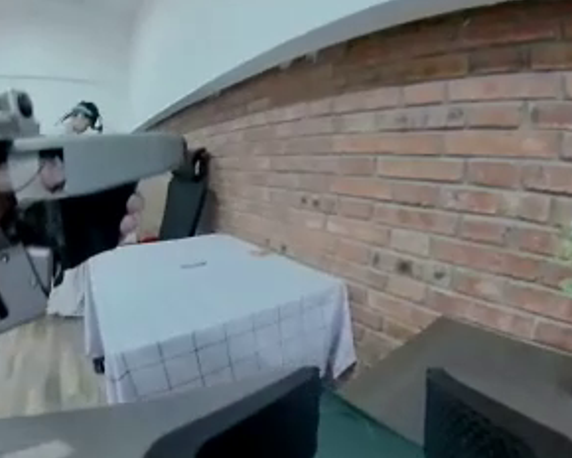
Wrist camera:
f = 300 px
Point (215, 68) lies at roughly 1148 mm from the camera.
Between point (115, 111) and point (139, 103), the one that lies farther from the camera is point (115, 111).
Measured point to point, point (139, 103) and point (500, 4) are 2786 mm apart.
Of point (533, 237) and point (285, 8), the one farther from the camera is point (285, 8).
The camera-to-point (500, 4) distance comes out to 397 mm.
